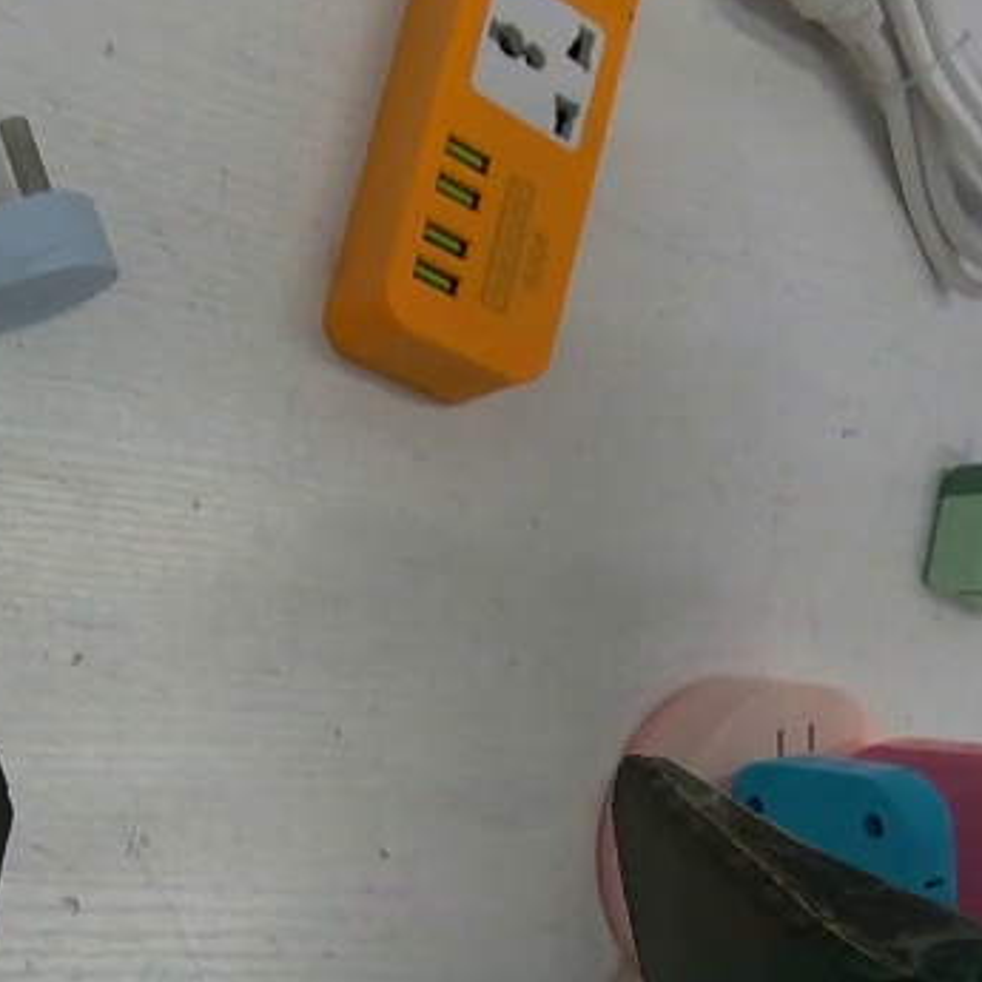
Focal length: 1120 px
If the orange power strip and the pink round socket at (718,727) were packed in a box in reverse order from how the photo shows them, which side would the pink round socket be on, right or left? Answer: left
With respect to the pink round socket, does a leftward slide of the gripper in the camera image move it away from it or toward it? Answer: away from it
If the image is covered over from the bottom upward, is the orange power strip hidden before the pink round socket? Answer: no
